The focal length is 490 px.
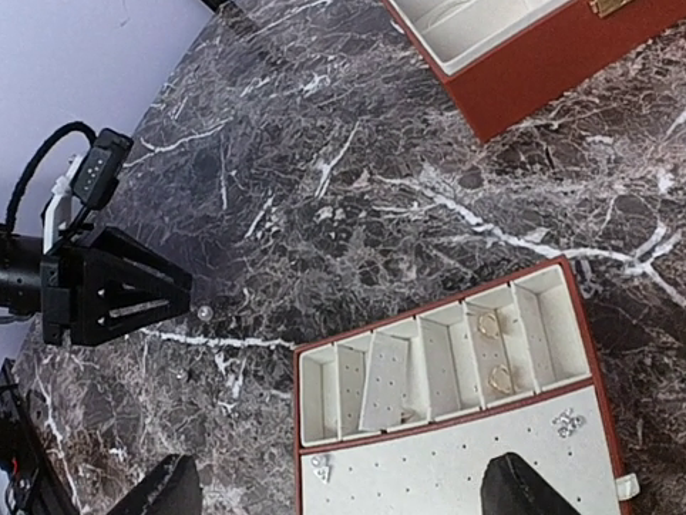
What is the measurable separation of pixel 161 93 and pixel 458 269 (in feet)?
2.05

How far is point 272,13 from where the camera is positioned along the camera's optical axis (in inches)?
23.28

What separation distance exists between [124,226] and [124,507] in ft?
1.76

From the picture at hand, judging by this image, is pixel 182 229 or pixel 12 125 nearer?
pixel 182 229

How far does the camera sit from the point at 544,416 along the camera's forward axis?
179 millimetres

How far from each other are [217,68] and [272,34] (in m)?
0.10

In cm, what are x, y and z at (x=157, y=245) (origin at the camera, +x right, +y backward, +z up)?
(-19.0, -47.5, 1.1)

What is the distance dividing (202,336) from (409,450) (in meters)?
0.21

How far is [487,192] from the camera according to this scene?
27.2 centimetres

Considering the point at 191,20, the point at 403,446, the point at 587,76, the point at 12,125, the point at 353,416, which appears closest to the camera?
the point at 403,446

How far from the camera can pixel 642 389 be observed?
0.18 metres

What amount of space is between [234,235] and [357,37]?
221 millimetres

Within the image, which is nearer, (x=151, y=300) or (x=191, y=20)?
(x=151, y=300)

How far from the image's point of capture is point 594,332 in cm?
20.3

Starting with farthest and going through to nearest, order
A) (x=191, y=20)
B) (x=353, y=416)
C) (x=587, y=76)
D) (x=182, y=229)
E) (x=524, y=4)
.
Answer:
(x=191, y=20)
(x=182, y=229)
(x=524, y=4)
(x=587, y=76)
(x=353, y=416)

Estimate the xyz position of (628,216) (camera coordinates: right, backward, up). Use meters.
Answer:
(0.142, -0.215, 0.019)

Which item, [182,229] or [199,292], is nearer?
[199,292]

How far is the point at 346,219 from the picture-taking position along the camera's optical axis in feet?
1.08

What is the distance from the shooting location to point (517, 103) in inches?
10.57

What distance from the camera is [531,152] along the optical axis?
0.871 feet

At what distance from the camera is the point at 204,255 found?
0.41m

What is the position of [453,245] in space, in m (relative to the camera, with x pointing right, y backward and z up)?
(0.062, -0.271, 0.007)

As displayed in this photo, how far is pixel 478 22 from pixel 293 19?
30.8 centimetres
